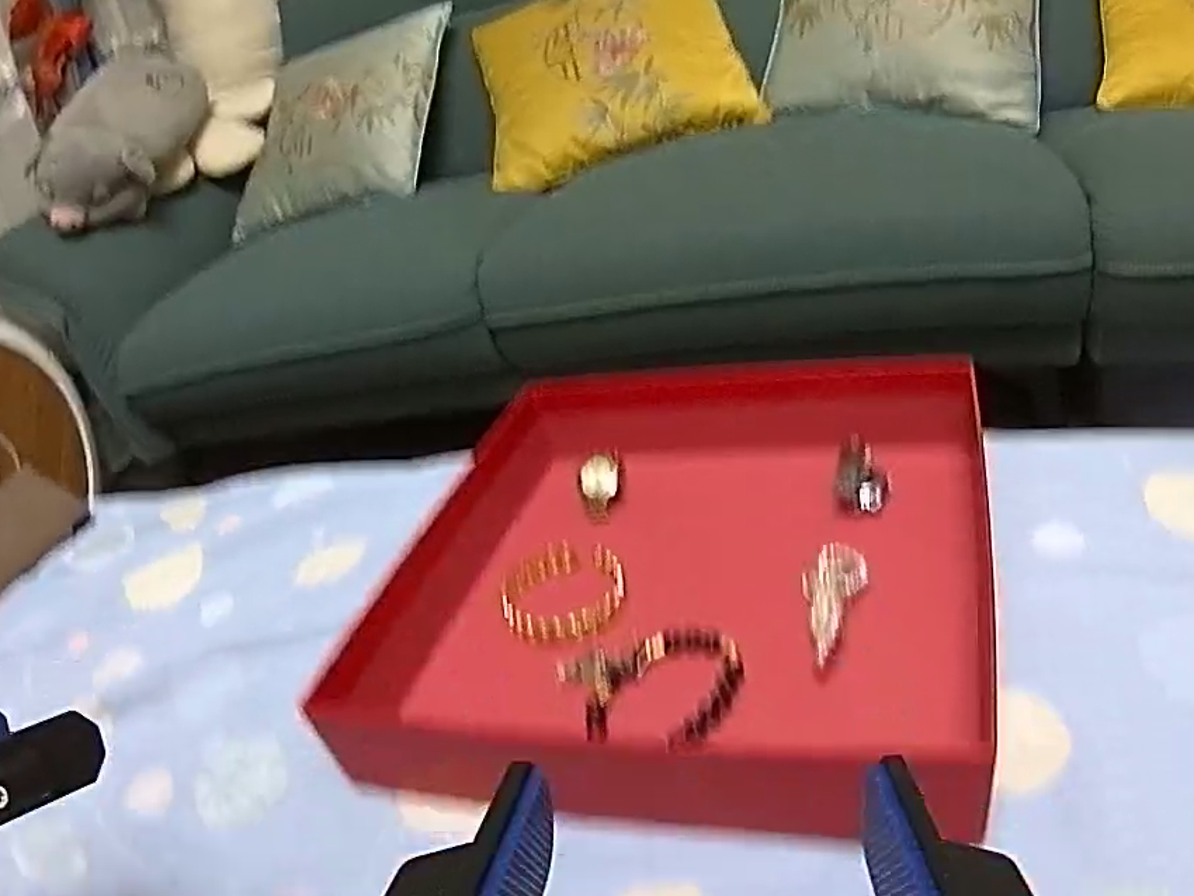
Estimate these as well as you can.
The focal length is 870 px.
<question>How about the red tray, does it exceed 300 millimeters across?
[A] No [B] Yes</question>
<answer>A</answer>
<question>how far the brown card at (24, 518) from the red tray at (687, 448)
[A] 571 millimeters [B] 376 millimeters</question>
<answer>A</answer>
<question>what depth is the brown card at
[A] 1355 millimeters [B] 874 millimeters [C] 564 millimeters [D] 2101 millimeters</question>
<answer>C</answer>
